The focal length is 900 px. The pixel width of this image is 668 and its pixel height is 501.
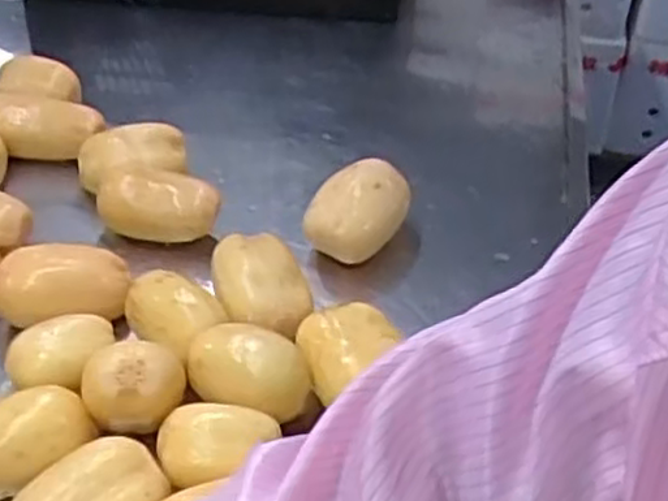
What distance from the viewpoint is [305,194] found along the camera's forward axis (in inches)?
37.10

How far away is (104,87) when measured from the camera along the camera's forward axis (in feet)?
3.56

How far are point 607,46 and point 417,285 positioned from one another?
3.670 feet

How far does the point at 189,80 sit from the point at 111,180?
0.25 meters

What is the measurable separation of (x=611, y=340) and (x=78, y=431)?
0.46 m

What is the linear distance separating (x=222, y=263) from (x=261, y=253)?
3.9cm

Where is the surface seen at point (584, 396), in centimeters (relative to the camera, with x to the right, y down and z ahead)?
(8.1, 4.8, 30.8)

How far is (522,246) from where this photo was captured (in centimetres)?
86.2

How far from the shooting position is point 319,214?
850mm

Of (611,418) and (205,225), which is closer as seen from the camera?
(611,418)

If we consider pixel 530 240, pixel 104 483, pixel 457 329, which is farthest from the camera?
pixel 530 240

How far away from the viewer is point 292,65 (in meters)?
1.14

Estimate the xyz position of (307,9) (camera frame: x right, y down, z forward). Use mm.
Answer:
(-37, -332, 1231)

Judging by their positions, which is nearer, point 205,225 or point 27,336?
point 27,336

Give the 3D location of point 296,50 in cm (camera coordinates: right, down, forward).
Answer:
(-5.1, -26.4, 117.4)

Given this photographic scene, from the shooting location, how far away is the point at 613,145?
1.82 metres

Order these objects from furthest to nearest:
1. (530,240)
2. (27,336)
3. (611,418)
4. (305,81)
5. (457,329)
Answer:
(305,81) → (530,240) → (27,336) → (457,329) → (611,418)

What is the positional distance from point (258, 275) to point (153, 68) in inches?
17.69

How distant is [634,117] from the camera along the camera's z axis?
1.81 m

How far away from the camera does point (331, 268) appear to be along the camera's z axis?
86.8cm

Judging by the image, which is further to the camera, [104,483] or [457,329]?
[104,483]

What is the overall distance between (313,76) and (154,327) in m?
0.51

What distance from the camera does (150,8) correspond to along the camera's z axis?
123.2 centimetres
